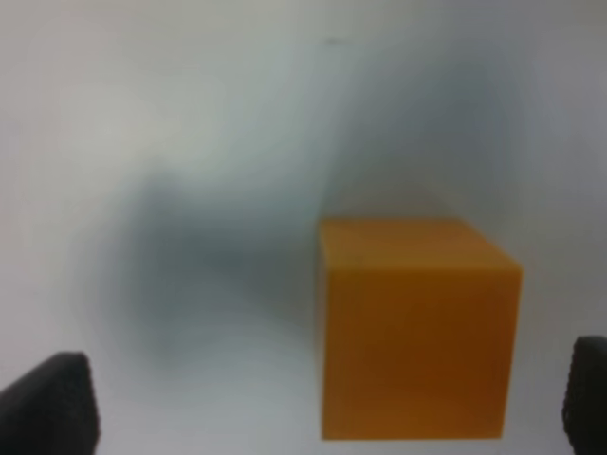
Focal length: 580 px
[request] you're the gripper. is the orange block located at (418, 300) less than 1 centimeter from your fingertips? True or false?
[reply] False
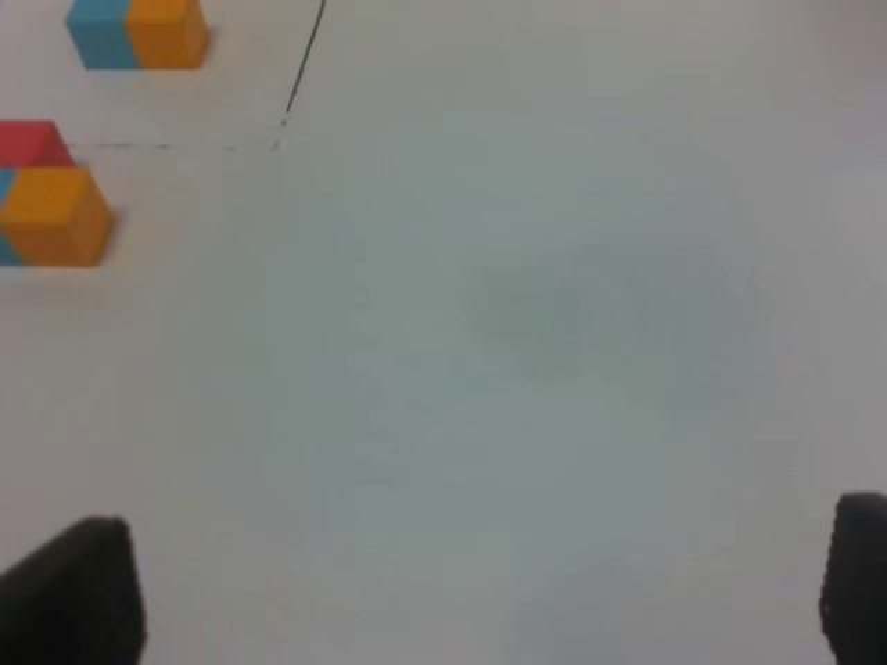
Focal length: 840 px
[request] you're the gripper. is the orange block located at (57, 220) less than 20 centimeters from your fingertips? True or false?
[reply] False
